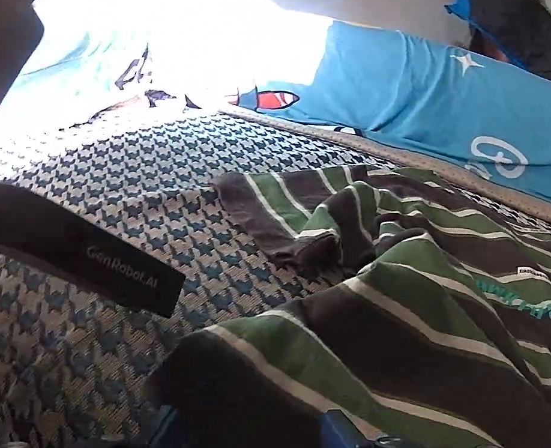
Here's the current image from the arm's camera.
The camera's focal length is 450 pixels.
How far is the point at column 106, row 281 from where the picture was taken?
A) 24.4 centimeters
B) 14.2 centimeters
B

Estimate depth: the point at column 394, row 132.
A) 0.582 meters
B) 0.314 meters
A

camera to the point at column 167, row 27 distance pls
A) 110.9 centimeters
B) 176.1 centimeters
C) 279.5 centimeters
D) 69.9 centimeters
D

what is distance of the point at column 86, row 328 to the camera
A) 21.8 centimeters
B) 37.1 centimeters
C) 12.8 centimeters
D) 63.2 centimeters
A

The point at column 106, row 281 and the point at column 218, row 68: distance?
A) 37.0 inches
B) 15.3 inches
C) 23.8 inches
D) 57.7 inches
C

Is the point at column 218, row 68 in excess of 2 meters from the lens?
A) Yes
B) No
B

